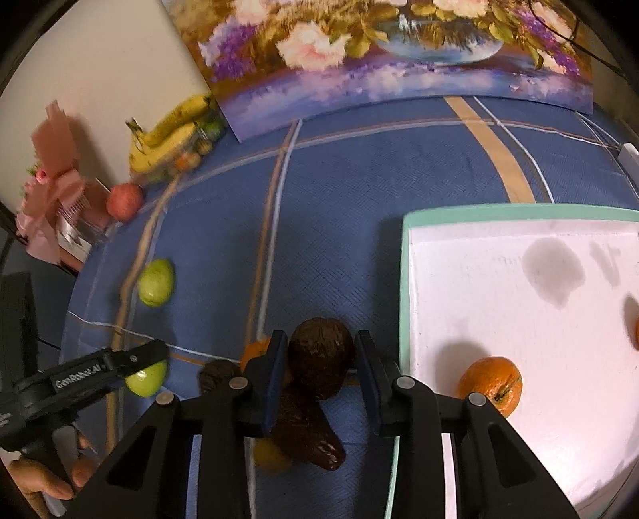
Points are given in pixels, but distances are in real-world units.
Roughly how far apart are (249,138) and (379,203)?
0.242 meters

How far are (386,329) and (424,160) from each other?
0.468 feet

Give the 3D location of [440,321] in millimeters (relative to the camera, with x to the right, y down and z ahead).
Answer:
(70, 27, 127)

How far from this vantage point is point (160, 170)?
32.9cm

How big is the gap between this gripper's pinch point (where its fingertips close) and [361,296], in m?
0.041

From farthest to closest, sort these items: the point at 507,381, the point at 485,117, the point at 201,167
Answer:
the point at 201,167 > the point at 485,117 > the point at 507,381

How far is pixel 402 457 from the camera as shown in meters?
0.051

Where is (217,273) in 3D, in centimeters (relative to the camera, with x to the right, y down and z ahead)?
(-9.0, -0.1, 20.5)

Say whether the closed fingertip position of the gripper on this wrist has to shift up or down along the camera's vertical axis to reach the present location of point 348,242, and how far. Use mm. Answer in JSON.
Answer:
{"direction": "up", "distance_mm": 59}

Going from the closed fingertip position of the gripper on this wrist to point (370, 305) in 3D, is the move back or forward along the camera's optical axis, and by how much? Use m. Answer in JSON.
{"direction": "forward", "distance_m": 0.019}

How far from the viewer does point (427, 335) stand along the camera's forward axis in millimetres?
126

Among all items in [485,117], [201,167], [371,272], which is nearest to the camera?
[371,272]

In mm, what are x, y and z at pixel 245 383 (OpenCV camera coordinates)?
(-26, 38, 77)

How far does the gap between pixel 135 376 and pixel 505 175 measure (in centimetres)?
33.6

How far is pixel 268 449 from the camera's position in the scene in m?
0.110

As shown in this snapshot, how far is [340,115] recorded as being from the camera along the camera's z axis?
9.99 inches

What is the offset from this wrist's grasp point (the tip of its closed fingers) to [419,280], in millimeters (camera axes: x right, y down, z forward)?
(61, -33, 12)

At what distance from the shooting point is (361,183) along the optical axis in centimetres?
18.9

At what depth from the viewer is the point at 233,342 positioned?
17.1 cm

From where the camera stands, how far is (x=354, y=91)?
0.780 feet

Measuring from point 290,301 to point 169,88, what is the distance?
0.439 meters

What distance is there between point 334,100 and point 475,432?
1.094ft

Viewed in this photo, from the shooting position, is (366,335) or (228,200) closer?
(366,335)

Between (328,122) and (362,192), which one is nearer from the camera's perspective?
(362,192)

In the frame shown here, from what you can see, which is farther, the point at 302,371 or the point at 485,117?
the point at 485,117

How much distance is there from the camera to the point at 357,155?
0.207 m

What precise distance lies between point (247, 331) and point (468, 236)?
167mm
